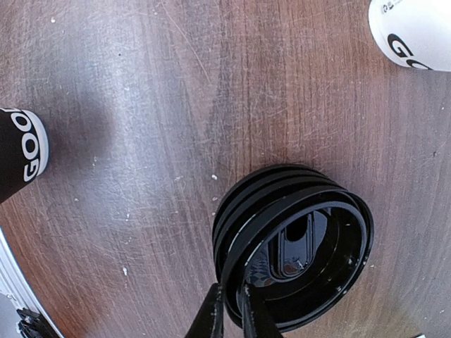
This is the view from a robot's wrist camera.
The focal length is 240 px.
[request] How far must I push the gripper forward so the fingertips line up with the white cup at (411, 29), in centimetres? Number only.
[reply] 4.3
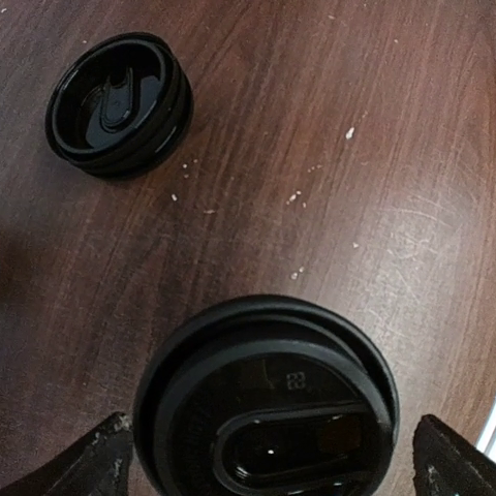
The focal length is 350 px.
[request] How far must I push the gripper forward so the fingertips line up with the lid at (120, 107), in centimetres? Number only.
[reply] 13.9
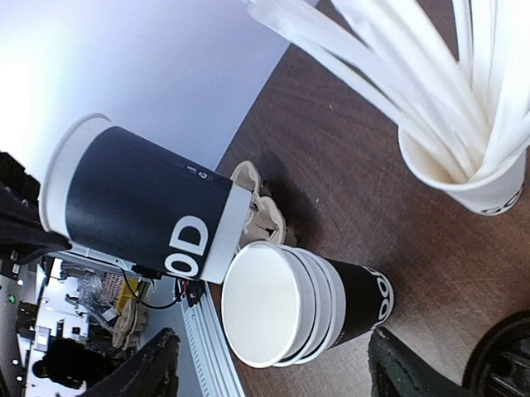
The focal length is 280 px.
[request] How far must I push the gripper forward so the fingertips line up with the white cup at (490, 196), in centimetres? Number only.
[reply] 6.6
